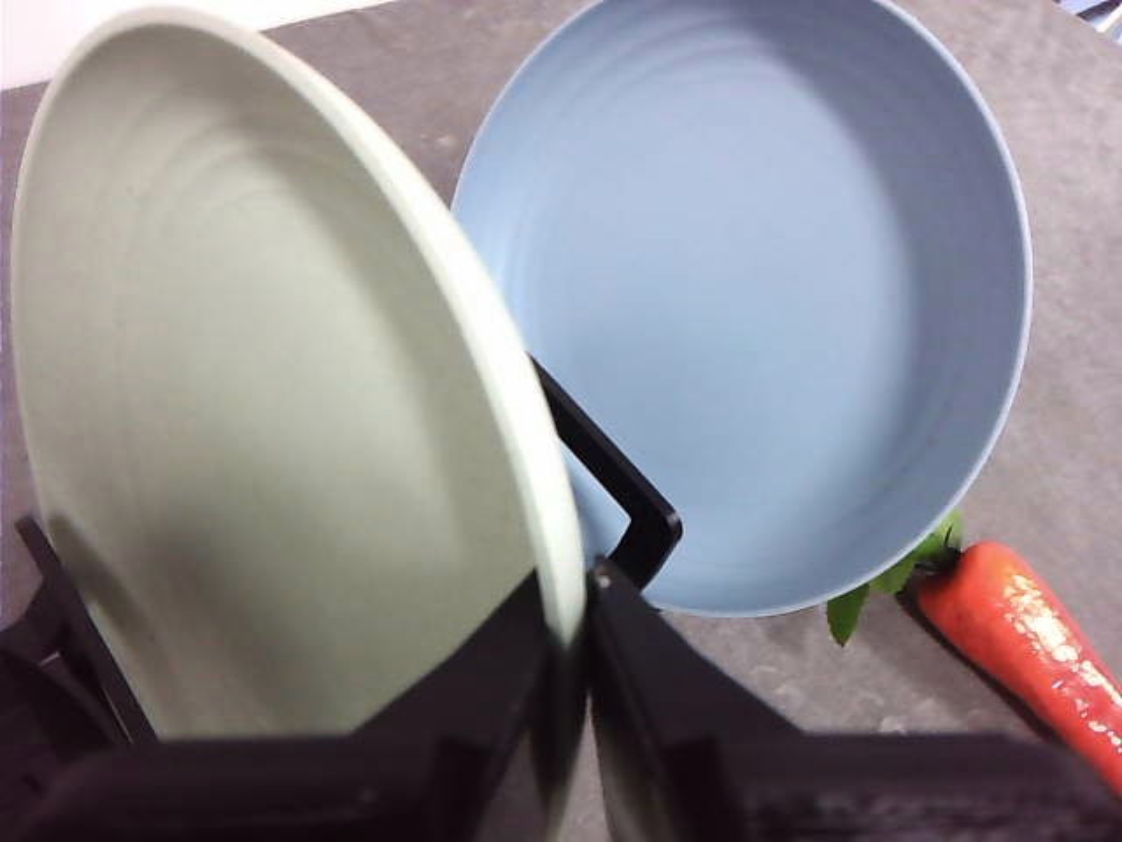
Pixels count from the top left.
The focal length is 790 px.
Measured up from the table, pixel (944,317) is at 14 centimetres.
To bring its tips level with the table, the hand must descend 17 centimetres.
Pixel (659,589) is 4 centimetres above the table.
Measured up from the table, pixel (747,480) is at 7 centimetres.
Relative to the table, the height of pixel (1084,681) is 3 centimetres.
